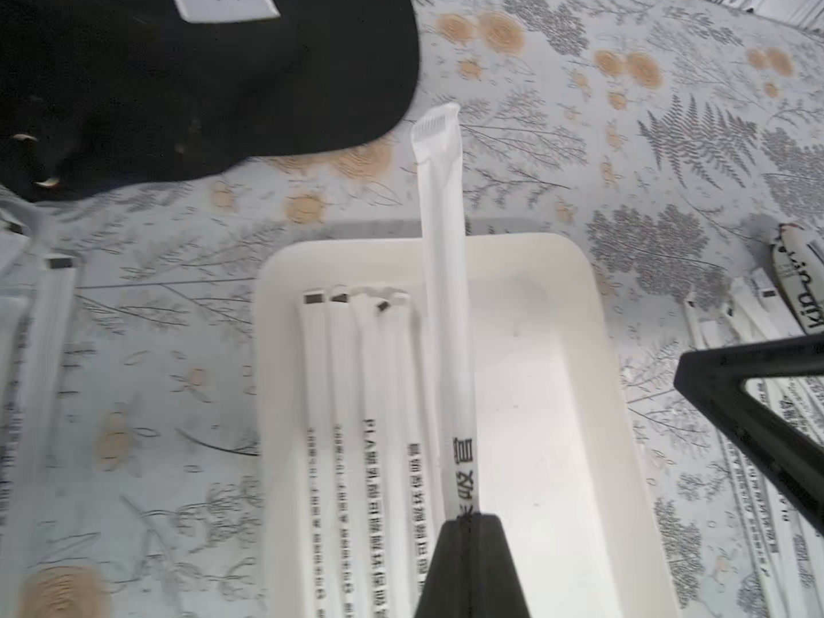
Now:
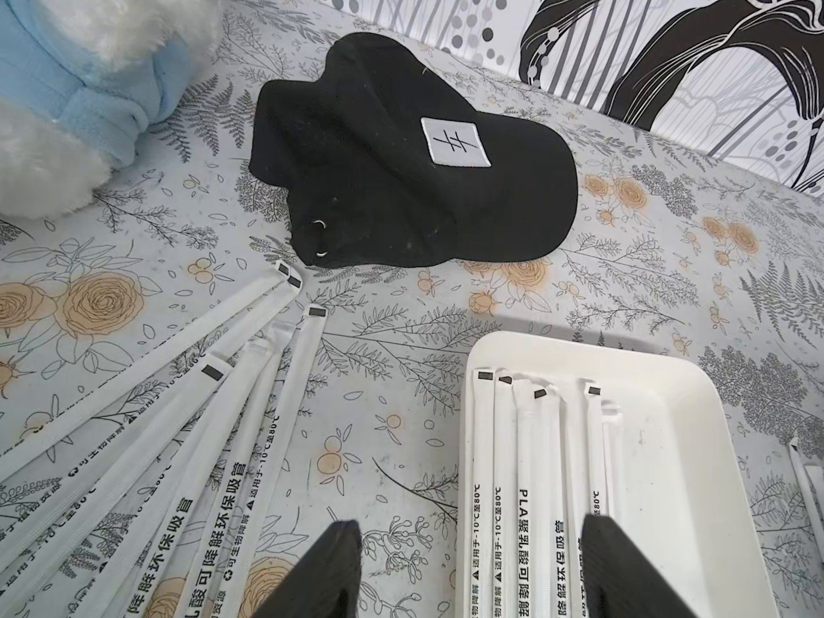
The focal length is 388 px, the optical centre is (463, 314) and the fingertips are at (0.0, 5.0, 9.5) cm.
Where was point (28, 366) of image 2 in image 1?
out of view
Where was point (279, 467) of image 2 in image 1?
[40, 466]
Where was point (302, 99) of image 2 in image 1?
out of view
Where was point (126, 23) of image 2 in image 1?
out of view
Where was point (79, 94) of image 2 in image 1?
out of view
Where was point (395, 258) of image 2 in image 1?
[164, 170]
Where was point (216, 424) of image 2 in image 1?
out of view
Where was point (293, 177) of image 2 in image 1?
out of view
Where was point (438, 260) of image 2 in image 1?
[226, 162]
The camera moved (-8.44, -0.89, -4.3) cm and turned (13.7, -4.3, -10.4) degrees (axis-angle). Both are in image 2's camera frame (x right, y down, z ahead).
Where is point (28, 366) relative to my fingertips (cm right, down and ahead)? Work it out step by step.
Match in image 1: out of view, so can't triangulate
Depth by eye ≈ 19.6 cm
Right of the camera ≈ -22.1 cm
Down from the camera ≈ 2.5 cm
From the fingertips = (right, down, depth) - fingertips = (-22.1, 2.5, 19.6) - (0.0, 5.0, 9.5) = (-22.1, -2.5, 10.1) cm
Is that point where the fingertips would close? no
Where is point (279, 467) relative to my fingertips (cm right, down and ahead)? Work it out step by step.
Match in image 1: (40, 466)
Lens distortion: small
With the camera's turn undone = (40, 466) rotated by (-13.7, 4.3, 10.4) degrees = (33, 484)
Parallax in x = 33 - 279 = -246 px
Pixels from centre = 33 - 463 = -430 px
Depth = (focal length · move right - pixels from centre · move ahead) / parallax = (388 · (-8.44) - (-430) · (-4.3)) / (-246) = (-3274.72 - 1849) / (-246) = -5123.72 / (-246) = 20.8 cm
Right of the camera ≈ -9.9 cm
Down from the camera ≈ 7.7 cm
From the fingertips = (right, down, depth) - fingertips = (-9.9, 7.7, 20.8) - (0.0, 5.0, 9.5) = (-9.9, 2.7, 11.3) cm
Is that point where the fingertips would close? no
